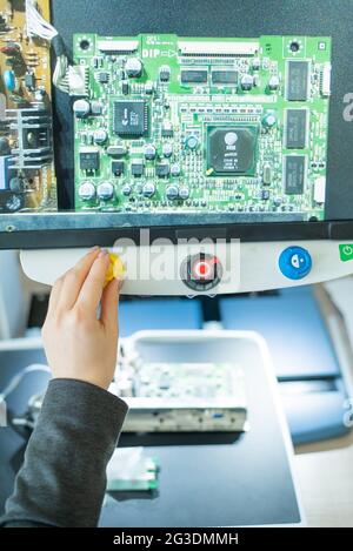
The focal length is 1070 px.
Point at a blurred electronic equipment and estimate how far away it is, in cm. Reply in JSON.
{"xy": [173, 396], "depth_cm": 139.9}
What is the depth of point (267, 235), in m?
1.174
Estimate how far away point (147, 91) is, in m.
1.146
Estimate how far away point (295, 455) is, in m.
1.394
